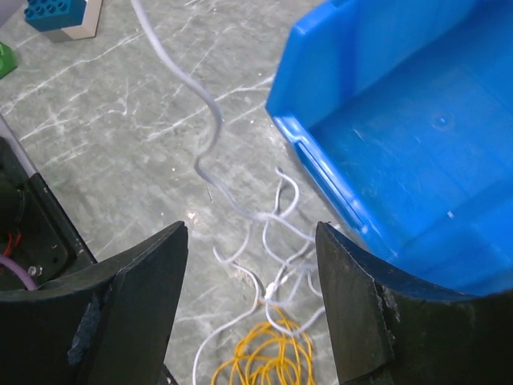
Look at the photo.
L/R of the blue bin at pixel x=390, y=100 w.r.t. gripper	right
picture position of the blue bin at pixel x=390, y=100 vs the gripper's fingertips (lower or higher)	higher
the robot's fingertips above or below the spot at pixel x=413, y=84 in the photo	below
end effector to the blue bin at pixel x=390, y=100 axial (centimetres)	15
